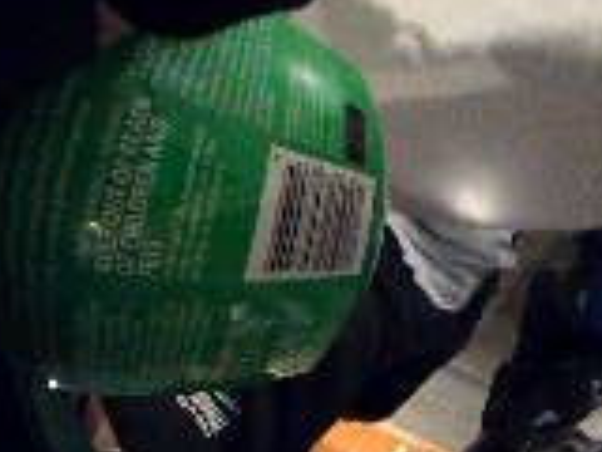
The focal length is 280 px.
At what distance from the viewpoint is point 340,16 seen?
0.348 feet

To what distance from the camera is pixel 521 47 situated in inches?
2.52

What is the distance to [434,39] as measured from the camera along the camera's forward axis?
0.084 m

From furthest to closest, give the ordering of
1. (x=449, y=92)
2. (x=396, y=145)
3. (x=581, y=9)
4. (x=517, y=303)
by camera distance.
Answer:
(x=517, y=303)
(x=396, y=145)
(x=449, y=92)
(x=581, y=9)

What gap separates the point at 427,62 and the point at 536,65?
0.044 metres

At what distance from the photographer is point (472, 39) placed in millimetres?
74

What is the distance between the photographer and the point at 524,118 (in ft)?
0.266

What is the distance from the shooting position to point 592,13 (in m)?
0.039

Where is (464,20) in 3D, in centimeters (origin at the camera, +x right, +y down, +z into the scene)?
(5.7, -7.1, 7.1)

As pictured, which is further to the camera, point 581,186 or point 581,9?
point 581,186

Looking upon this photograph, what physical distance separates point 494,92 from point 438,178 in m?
0.054

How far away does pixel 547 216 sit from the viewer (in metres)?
0.102

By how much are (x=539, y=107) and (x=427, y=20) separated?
57 millimetres

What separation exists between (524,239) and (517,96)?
1.171 metres

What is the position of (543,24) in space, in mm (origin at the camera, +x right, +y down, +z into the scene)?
(78, -60, 53)

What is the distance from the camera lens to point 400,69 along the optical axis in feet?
0.340

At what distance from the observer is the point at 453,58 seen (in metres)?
0.085

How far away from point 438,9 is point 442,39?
0.040 ft

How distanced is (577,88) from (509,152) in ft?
0.129

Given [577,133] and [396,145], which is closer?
[577,133]

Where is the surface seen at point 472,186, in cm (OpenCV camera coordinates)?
(8.0, -1.5, 11.9)

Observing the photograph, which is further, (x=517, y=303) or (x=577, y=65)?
(x=517, y=303)

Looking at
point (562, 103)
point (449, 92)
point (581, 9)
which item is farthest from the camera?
point (449, 92)
